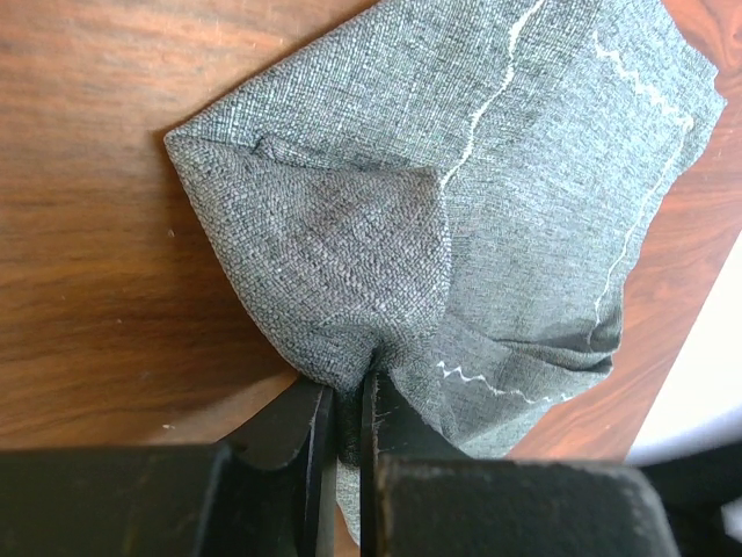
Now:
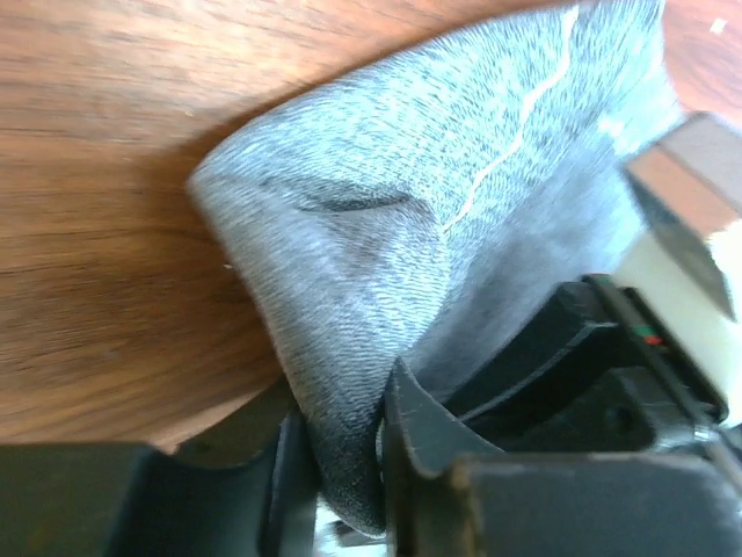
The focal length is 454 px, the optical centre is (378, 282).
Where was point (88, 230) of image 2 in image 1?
[29, 427]
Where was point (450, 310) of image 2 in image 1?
hidden
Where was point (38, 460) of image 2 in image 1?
on the gripper
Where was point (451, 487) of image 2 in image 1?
on the gripper
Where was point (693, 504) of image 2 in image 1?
on the gripper
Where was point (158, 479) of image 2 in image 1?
on the gripper
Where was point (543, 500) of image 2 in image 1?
on the gripper
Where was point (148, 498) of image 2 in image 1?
on the gripper
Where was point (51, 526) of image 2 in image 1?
on the gripper
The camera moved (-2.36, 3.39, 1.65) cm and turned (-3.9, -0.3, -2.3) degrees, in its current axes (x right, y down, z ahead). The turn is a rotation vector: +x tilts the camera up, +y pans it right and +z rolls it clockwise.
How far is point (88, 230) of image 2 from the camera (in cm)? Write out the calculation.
In image 1: (29, 427)
Lens distortion: small
Corrected for the turn = (29, 427) rotated by (3.9, 0.3, 2.3) degrees = (34, 379)
Parallax in y = 379 − 230 = 149 px
Pixels from centre = 379 − 282 = 97 px
Depth = (focal length × move down − pixels from centre × move ahead) / parallax = (454 × 3.39 − 97 × 1.65) / 149 = (1539.06 − 160.05) / 149 = 1379.01 / 149 = 9.3 cm
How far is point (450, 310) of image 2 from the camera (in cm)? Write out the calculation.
In image 1: hidden, so can't triangulate
Depth by eye ≈ 17.8 cm
